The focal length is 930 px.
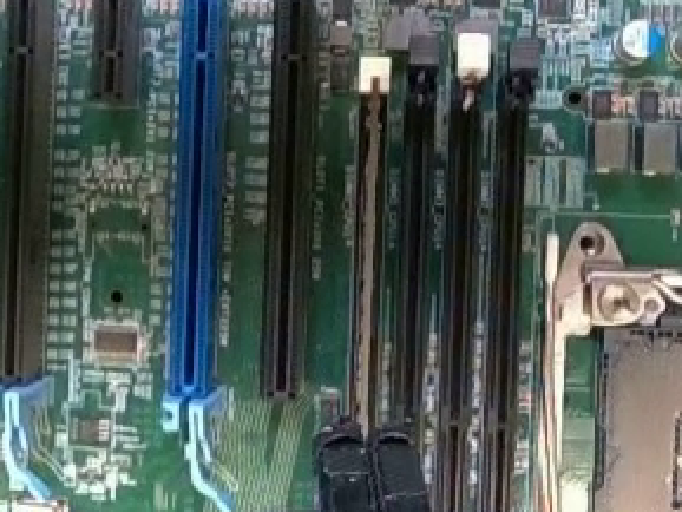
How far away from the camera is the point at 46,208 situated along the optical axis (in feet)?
0.695

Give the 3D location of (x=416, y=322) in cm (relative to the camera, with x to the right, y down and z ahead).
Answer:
(1.6, 1.4, 20.8)

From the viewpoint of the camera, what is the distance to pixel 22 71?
20.2 cm

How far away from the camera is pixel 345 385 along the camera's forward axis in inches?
8.39

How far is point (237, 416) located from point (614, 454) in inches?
3.33

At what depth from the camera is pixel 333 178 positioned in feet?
0.692

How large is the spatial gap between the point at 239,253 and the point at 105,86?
48mm

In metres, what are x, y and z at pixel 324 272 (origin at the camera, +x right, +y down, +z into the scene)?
(-0.004, 0.004, 0.212)

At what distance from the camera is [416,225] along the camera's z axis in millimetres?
208

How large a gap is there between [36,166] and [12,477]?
0.073 meters

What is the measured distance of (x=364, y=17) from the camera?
0.688 feet

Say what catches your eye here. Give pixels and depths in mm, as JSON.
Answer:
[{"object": "ram", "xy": [369, 241], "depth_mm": 209}]

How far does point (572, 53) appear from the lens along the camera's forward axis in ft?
0.684

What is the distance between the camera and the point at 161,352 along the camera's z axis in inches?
8.45
